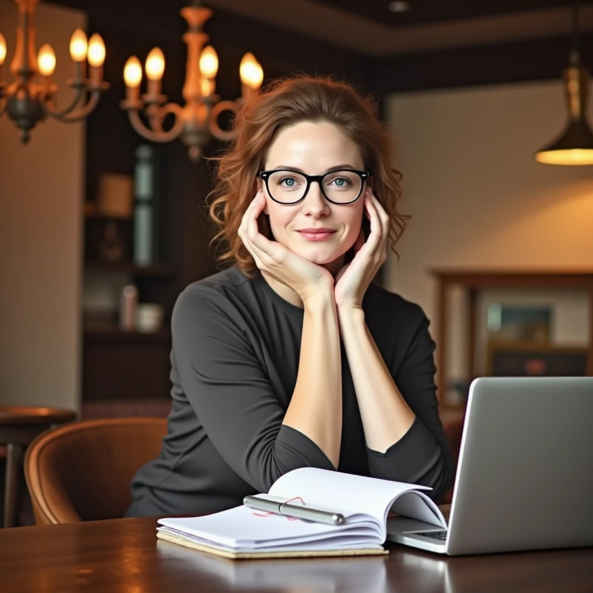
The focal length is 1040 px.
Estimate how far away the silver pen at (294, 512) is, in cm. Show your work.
Edges: (243, 500), (344, 522)
Actual size across the line of sight: about 12.1 cm
Apparent size = sqrt((344 - 243)^2 + (522 - 500)^2) = 103 px
Distance from the camera = focal length * actual size / apparent size = 1040 * 12.1 / 103 = 122.2 cm
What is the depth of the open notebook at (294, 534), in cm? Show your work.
Edges: (157, 524), (444, 516)
Actual size across the line of sight: about 33.2 cm
Apparent size = sqrt((444 - 157)^2 + (524 - 516)^2) = 287 px
Distance from the camera = focal length * actual size / apparent size = 1040 * 33.2 / 287 = 120.3 cm
